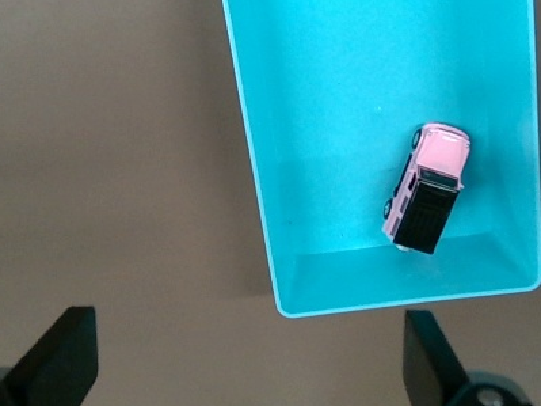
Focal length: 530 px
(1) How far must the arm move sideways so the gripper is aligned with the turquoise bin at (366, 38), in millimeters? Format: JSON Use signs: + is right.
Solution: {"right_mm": 89}
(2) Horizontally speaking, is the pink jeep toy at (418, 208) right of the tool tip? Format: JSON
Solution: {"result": true}
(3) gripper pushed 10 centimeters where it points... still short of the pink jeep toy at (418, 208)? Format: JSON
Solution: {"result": true}
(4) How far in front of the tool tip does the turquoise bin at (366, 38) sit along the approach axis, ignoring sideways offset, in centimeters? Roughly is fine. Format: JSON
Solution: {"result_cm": 37}
